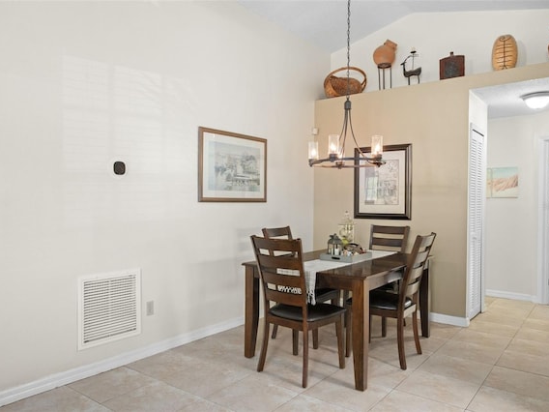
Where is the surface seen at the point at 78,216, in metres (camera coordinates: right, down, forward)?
(-1.37, 0.07, 2.99)

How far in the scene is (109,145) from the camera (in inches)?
125

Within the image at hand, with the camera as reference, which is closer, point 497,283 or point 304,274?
point 304,274

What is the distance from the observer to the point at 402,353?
3.19 meters

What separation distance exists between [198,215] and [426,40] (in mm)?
3301

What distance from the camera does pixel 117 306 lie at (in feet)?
10.6

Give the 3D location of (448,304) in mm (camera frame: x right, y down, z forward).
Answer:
(1781, 1002, 4416)

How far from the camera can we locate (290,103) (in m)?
4.98

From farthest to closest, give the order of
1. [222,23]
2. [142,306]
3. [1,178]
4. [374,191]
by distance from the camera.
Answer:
1. [374,191]
2. [222,23]
3. [142,306]
4. [1,178]

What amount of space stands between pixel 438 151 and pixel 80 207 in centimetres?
347

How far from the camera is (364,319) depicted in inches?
113

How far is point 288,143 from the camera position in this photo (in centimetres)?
497

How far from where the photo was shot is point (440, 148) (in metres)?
4.49

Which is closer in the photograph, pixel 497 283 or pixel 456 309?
pixel 456 309

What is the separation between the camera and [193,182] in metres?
3.84

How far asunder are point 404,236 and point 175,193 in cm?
227

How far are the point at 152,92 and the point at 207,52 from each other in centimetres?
78

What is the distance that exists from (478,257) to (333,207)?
170cm

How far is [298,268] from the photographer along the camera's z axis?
2821mm

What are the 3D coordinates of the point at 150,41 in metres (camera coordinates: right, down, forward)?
(-1.00, -1.33, 3.46)

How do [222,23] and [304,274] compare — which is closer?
[304,274]

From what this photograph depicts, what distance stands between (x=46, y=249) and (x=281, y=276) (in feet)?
5.16

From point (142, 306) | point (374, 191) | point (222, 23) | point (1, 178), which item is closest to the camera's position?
point (1, 178)
